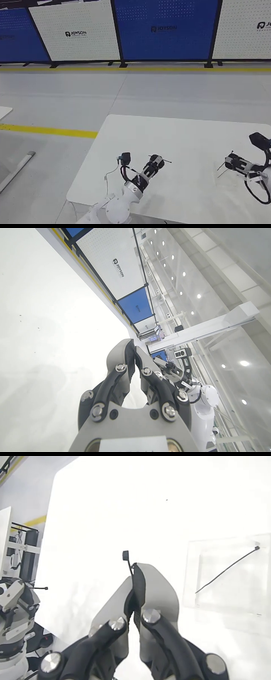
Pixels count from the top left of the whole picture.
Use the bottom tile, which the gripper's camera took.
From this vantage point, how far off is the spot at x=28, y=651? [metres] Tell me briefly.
Roughly 1.631 m from the viewpoint.
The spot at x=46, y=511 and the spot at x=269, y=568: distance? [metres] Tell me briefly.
Roughly 2.650 m in a straight line.
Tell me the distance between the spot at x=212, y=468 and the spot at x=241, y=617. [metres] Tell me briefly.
About 0.228 m.
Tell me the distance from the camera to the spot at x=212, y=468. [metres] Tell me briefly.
The spot at x=212, y=468 sits about 0.274 m away.
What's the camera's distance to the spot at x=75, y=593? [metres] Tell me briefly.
Estimated at 0.472 m.
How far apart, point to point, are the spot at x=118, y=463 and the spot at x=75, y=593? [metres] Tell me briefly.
Just about 0.351 m.
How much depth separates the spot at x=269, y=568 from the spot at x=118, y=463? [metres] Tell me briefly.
Estimated 0.226 m.
